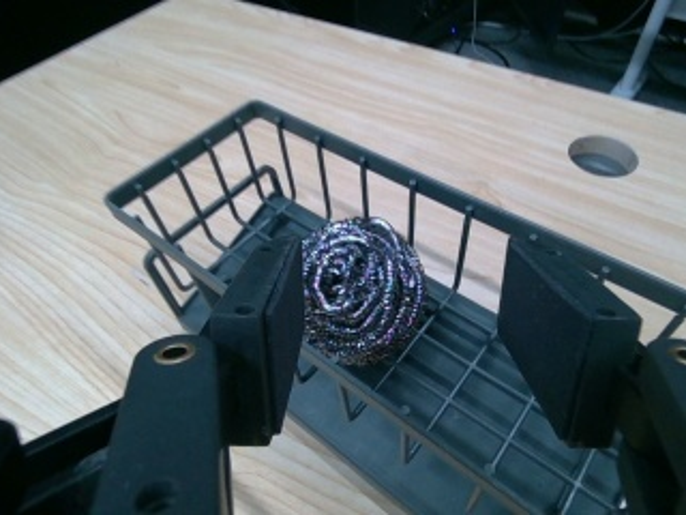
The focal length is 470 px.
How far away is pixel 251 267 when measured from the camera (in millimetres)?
89

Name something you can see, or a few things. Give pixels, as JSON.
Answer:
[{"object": "dark wire basket", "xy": [191, 174]}]

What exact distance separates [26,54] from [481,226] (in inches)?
31.59

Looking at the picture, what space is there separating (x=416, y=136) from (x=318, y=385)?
0.230 metres

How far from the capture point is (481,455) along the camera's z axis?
192 mm

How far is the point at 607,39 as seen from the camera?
1597 mm

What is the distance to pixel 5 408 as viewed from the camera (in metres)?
0.258

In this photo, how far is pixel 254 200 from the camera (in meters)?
0.344

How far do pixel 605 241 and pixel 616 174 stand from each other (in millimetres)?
89

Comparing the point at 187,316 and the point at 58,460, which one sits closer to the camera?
the point at 58,460

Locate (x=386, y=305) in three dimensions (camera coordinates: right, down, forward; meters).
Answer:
(0.015, 0.017, 0.162)

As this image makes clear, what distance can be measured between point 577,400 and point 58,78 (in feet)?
1.865

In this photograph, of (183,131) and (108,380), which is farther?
(183,131)

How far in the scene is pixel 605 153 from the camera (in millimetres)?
360

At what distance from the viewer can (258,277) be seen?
0.277ft

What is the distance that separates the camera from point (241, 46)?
497 mm

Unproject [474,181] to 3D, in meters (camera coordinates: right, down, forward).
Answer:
(0.097, -0.056, 0.336)

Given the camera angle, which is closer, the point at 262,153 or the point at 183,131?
the point at 262,153
